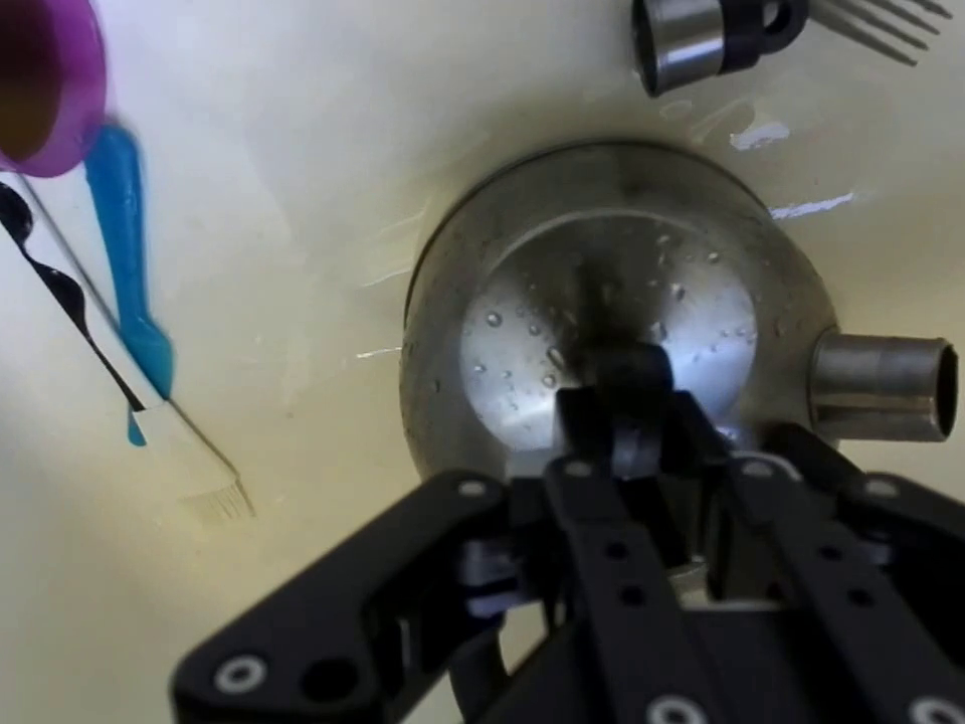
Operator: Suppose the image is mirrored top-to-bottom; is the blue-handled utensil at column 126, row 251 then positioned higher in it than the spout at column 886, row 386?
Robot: No.
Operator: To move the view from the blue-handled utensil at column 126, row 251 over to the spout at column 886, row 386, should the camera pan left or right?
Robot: Right.
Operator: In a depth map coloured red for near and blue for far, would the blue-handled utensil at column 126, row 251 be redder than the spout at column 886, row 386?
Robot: No.
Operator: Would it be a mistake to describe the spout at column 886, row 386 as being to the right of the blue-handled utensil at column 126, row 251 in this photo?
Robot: No.
